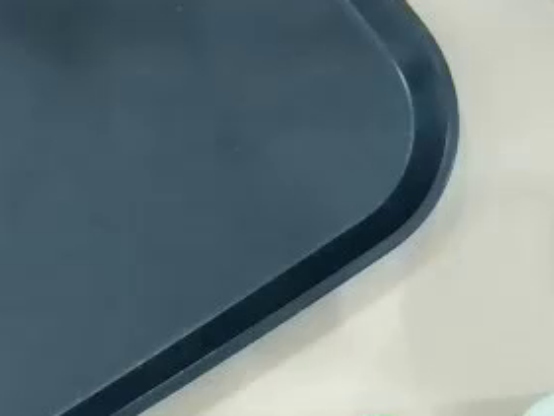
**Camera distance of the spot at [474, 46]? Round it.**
about 28 cm

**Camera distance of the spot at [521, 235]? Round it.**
about 26 cm

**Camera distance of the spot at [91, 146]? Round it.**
about 26 cm

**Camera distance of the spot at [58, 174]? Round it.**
about 25 cm

